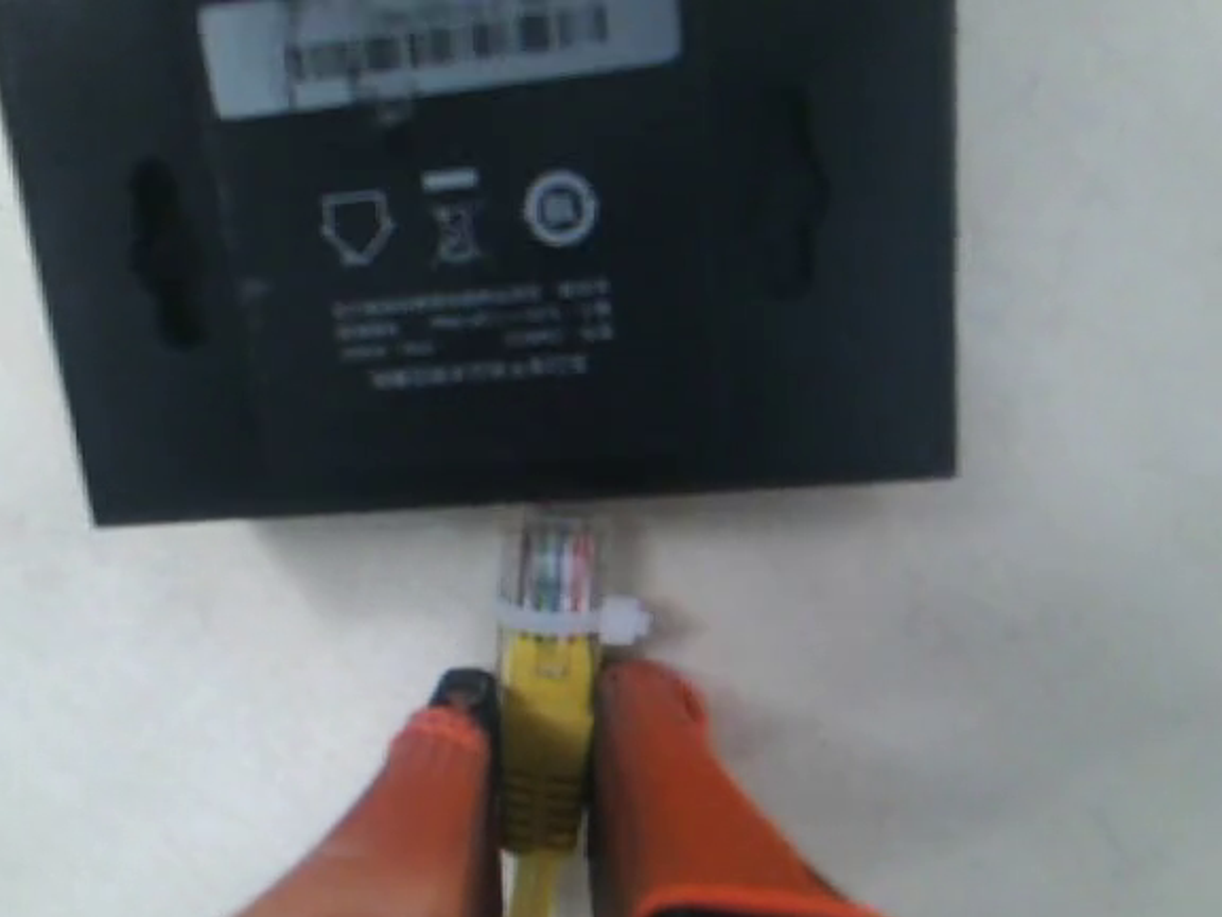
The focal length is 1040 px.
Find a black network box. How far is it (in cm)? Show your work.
Pixel: (478, 236)
Edges: (36, 263), (952, 258)
Size in pixels = sqrt((952 - 36)**2 + (263 - 258)**2) = 916 px
Physical size ~ 7.9 cm
Distance from the camera = focal length * physical size / size in pixels = 1040 * 7.9 / 916 = 9.0 cm
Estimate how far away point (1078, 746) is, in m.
0.12
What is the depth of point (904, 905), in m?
0.13
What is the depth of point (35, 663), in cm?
13.6
